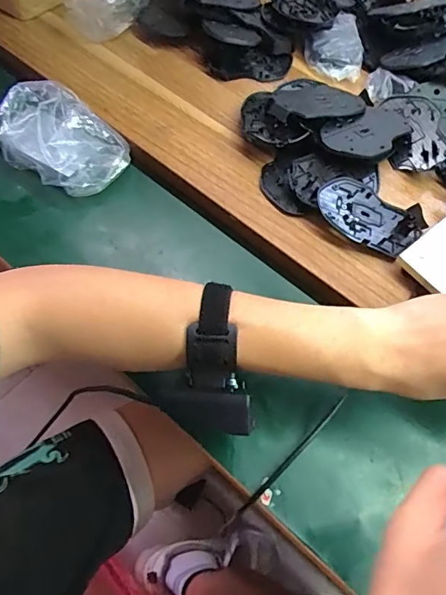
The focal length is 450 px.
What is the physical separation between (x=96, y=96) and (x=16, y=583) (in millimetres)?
494

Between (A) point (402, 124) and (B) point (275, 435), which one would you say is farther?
(A) point (402, 124)

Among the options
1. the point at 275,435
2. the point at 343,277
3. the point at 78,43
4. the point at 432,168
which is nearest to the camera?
the point at 275,435

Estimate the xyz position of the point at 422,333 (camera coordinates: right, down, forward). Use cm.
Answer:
(13.5, 2.4, 30.3)

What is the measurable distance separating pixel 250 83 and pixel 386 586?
51.3 centimetres

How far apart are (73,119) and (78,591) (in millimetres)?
469

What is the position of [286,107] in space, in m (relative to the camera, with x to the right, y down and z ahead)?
(0.068, -0.204, 0.463)

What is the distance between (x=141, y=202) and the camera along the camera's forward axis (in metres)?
0.473

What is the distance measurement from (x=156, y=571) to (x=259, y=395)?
2.159 ft

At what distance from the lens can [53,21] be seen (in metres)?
0.545

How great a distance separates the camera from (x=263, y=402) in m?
0.396

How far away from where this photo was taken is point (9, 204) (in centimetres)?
46.6

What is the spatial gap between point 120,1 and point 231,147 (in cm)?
21.5

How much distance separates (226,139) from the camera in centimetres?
49.0

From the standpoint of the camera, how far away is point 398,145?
0.491 m

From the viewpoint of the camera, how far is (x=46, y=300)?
30.9 centimetres

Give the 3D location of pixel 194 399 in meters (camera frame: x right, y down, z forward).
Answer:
(-0.021, 0.073, 0.337)

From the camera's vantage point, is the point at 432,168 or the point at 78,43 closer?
the point at 432,168

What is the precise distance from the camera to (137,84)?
0.509m

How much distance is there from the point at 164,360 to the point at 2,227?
10.00 inches

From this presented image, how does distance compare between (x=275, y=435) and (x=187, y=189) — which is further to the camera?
(x=187, y=189)

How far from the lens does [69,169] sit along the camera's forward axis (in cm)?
45.3

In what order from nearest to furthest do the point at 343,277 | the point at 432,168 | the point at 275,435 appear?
the point at 275,435, the point at 343,277, the point at 432,168
